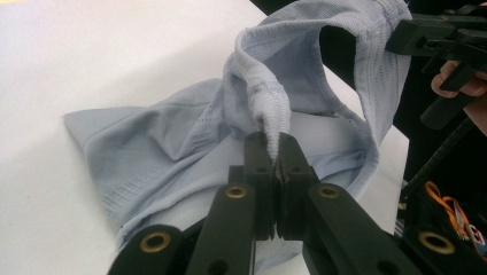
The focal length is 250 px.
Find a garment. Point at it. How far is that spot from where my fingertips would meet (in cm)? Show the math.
Where the fingertips would meet: pixel (264, 154), depth ≈ 11.4 cm
Garment: pixel (161, 148), depth ≈ 22.7 cm
Forward = object depth - fingertip depth = 22.7 - 11.4 = 11.3 cm
Right of the fingertips ≈ -8.4 cm
Down from the fingertips ≈ 0.2 cm
Total distance = √(forward² + right² + down²) = √(11.3² + (-8.4)² + 0.2²) = 14.1 cm
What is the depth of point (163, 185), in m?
0.210
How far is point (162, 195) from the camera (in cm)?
20.7
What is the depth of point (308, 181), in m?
0.076
